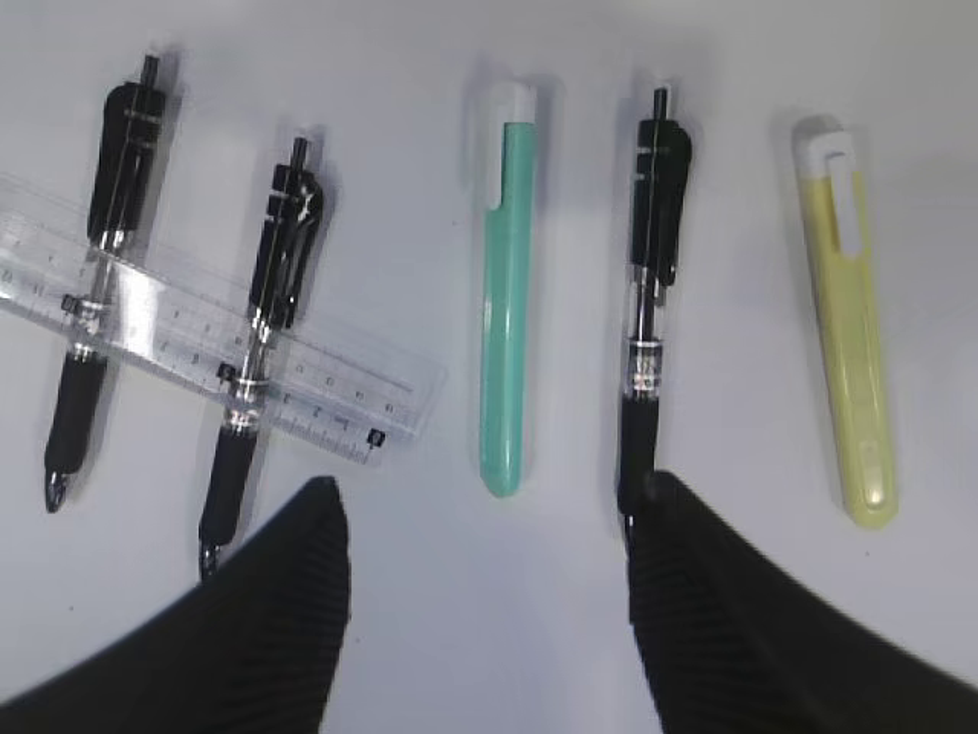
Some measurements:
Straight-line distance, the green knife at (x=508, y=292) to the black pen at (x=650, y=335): 2 inches.
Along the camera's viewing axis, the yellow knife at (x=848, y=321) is 9 inches out.
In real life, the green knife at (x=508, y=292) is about 5 inches long.
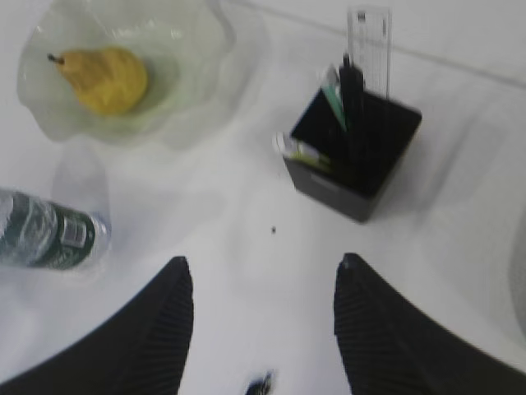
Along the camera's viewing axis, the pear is 16 inches out.
